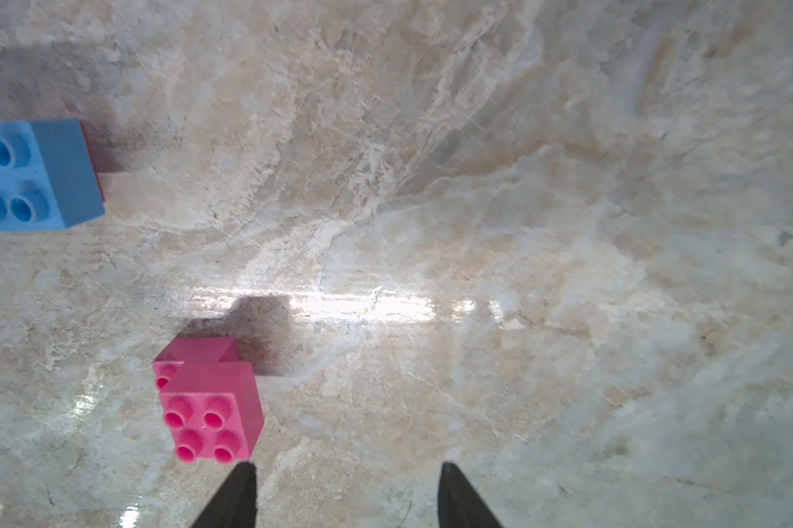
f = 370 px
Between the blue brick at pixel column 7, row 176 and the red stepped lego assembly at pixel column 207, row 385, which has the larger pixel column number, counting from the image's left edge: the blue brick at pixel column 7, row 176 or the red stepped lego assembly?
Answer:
the red stepped lego assembly
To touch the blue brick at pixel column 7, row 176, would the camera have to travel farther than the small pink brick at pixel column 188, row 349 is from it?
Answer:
no
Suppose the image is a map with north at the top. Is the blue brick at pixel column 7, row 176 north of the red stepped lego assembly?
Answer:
yes
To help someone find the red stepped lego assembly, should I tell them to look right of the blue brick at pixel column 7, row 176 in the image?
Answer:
yes
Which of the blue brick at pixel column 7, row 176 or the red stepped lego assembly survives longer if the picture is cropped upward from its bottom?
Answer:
the blue brick
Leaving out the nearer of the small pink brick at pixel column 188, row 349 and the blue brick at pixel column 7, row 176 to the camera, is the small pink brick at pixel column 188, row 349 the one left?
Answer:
yes
